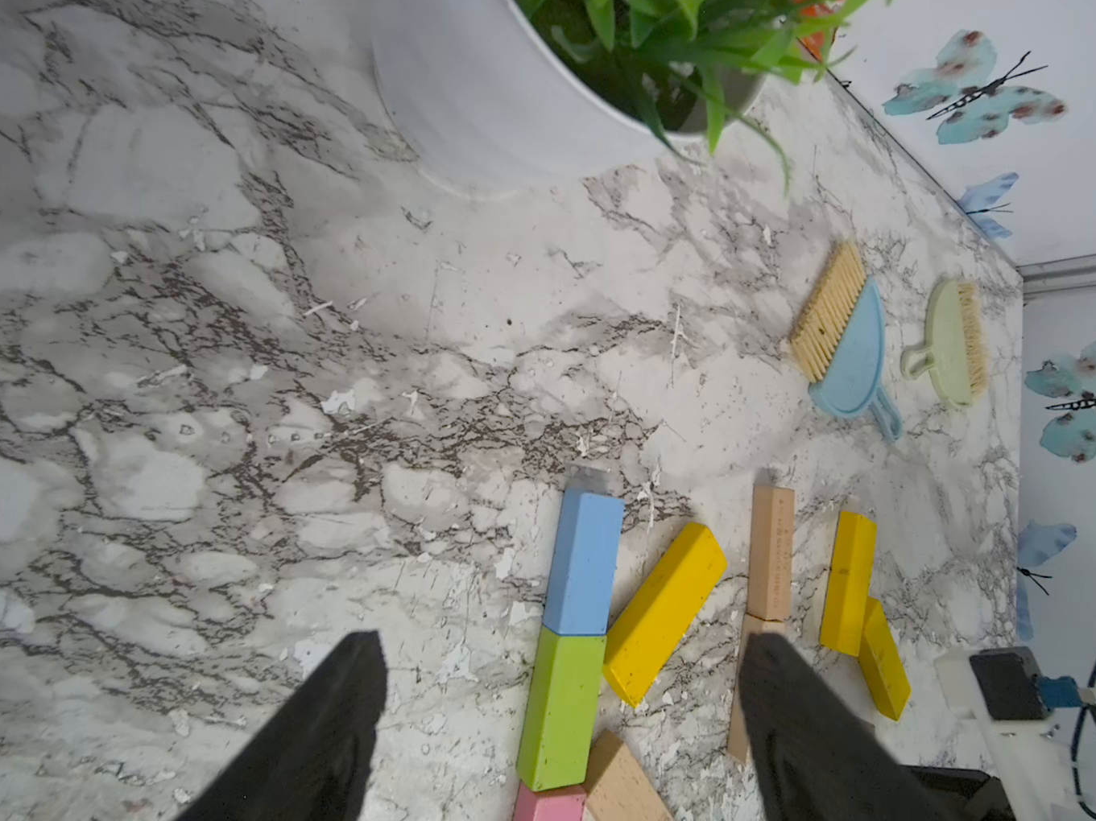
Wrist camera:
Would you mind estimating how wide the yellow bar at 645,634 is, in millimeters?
About 34 millimeters
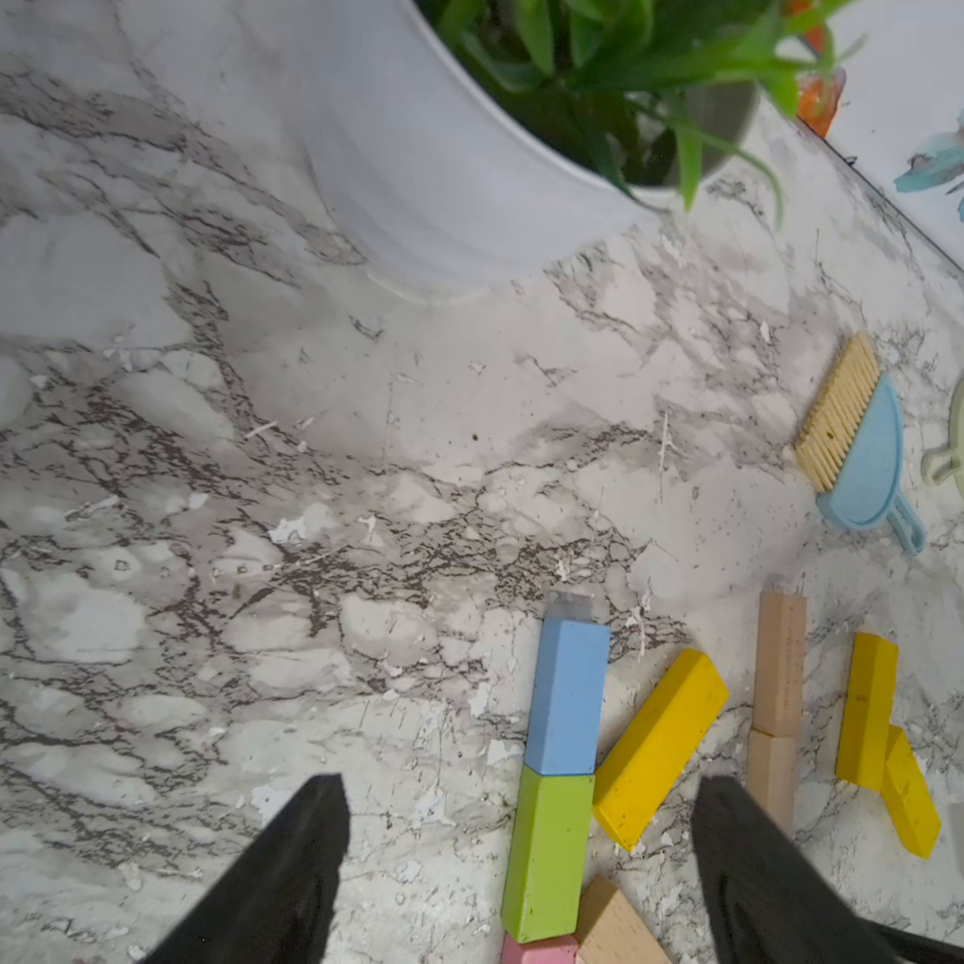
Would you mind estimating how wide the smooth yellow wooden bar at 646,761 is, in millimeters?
About 33 millimeters
